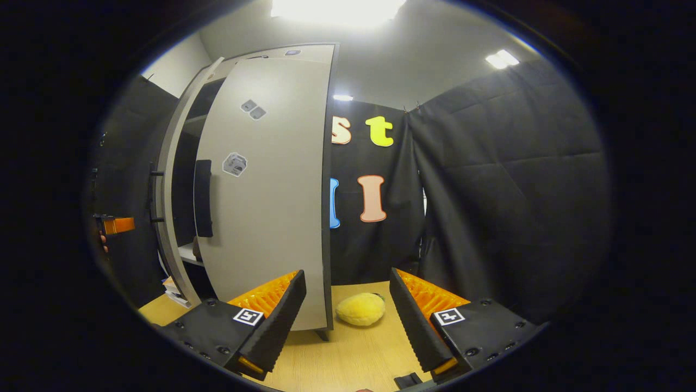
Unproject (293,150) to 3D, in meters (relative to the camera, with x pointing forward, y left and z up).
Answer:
(0.294, 0.102, 0.103)

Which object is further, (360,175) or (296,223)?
(360,175)

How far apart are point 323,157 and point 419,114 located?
104.3 cm

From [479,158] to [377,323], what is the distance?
907 millimetres

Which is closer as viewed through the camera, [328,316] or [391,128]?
[328,316]

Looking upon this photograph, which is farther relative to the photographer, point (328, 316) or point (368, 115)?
point (368, 115)

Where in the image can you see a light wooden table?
(353,354)

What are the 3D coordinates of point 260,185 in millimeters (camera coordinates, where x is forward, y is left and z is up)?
(261, 147, 27)

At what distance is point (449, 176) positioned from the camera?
31.74 inches

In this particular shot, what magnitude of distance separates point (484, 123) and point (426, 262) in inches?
37.04

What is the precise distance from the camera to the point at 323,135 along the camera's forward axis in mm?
324

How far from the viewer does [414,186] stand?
103.6 centimetres

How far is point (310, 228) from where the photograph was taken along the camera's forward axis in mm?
315

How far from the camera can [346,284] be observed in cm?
98.3

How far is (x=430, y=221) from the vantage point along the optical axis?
3.149 ft

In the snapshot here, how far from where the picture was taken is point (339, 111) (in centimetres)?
104.0

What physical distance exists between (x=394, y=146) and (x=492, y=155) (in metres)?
0.654

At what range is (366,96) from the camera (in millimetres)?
1105
